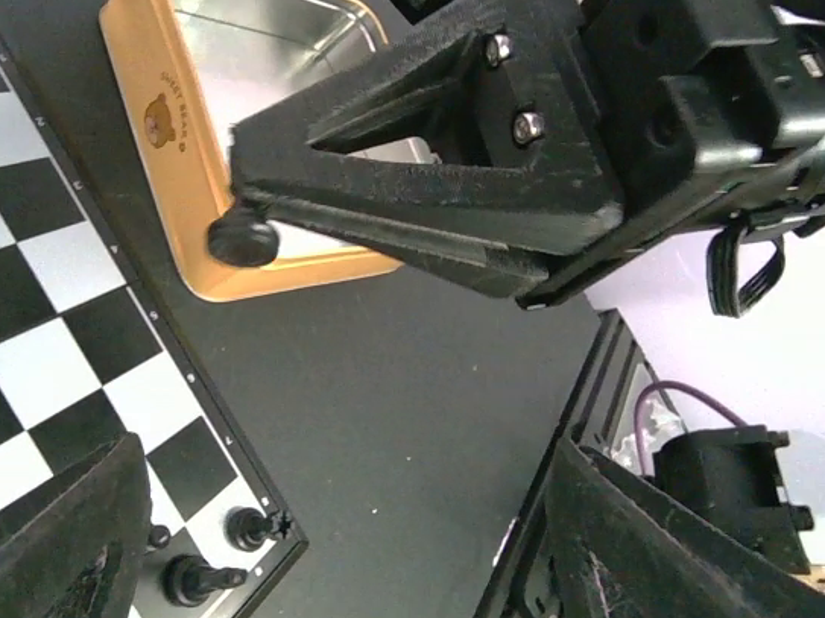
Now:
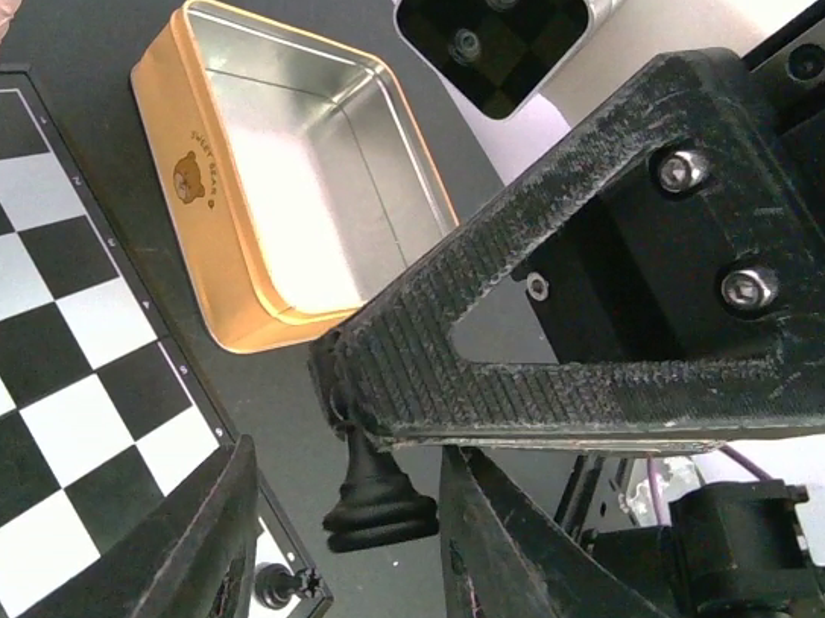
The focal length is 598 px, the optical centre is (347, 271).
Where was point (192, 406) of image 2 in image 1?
[162, 351]
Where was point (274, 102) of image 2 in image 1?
[253, 49]
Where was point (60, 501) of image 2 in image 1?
[23, 443]
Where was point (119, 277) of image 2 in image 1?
[85, 220]
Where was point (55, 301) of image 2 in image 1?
[17, 243]
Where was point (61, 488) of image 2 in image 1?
[24, 430]
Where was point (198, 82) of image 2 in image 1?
[166, 20]
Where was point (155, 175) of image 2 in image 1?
[126, 120]
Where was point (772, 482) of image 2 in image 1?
[753, 428]
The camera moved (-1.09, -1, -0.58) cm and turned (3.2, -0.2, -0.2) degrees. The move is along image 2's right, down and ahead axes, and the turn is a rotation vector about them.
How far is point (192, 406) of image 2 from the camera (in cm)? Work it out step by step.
In image 1: (162, 351)
Lens distortion: small
Corrected for the turn = (162, 351) rotated by (-3.2, 0.2, 0.2) degrees = (162, 385)
Disparity in x = 162 - 192 = -30 px
Pixels from centre = 162 - 347 = -185 px
Depth = (focal length · move right - pixels from centre · move ahead) / disparity = (598 · (-1.09) - (-185) · (-0.58)) / (-30) = (-651.82 - 107.3) / (-30) = -759.12 / (-30) = 25.3 cm
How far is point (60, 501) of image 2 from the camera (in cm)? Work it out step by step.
In image 1: (23, 443)
Lens distortion: small
Corrected for the turn = (23, 443) rotated by (-3.2, 0.2, 0.2) degrees = (19, 478)
Disparity in x = 19 - 60 = -41 px
Pixels from centre = 19 - 347 = -328 px
Depth = (focal length · move right - pixels from centre · move ahead) / disparity = (598 · (-1.09) - (-328) · (-0.58)) / (-41) = (-651.82 - 190.24) / (-41) = -842.06 / (-41) = 20.5 cm
